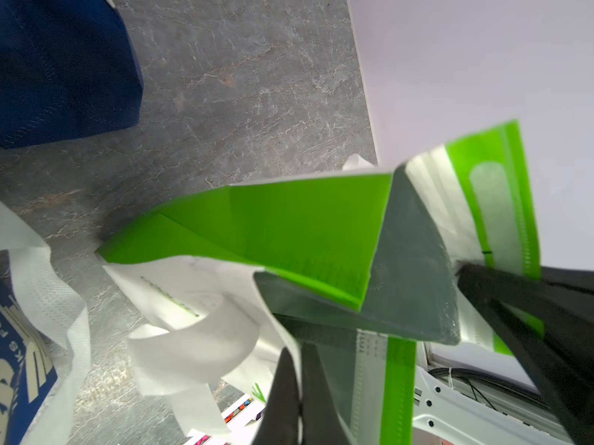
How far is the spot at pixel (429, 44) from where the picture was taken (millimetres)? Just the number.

469

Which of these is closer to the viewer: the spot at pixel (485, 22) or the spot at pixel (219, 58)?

spot at pixel (219, 58)

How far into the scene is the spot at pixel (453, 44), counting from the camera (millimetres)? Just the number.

445

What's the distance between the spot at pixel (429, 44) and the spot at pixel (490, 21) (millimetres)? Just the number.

92

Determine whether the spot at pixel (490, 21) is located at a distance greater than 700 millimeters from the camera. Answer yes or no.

No

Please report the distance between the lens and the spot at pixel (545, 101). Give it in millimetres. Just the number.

391

